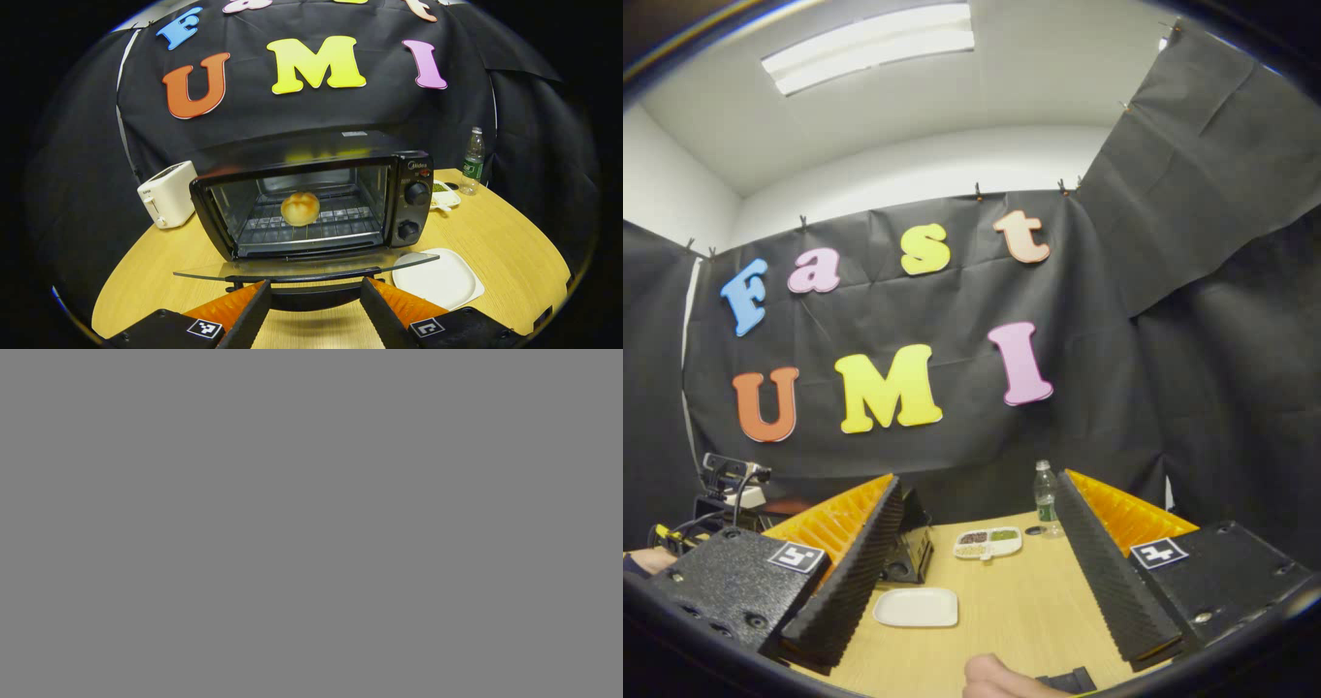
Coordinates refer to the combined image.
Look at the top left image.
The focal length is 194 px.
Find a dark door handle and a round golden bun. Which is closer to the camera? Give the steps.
Dark door handle: pixel (312, 298), depth: about 13.3 cm
Round golden bun: pixel (299, 208), depth: about 31.1 cm
Depths: 13.3 < 31.1
Closer: dark door handle
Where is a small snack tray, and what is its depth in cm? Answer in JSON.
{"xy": [445, 196], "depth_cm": 40.7}
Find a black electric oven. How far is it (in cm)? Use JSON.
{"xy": [412, 197], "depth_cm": 22.4}
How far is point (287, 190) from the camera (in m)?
0.443
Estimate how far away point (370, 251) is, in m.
0.297
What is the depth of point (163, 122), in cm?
51.5
